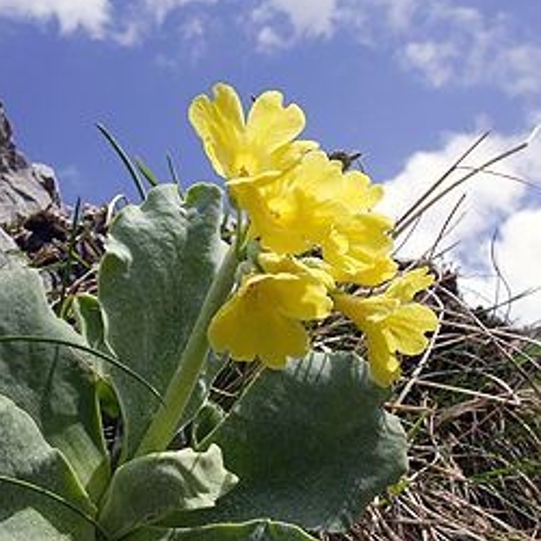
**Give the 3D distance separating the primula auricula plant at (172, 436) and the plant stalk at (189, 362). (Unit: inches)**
0.8

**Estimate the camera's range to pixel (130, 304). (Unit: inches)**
14.2

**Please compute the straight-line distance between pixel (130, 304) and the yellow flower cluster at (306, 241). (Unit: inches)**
2.4

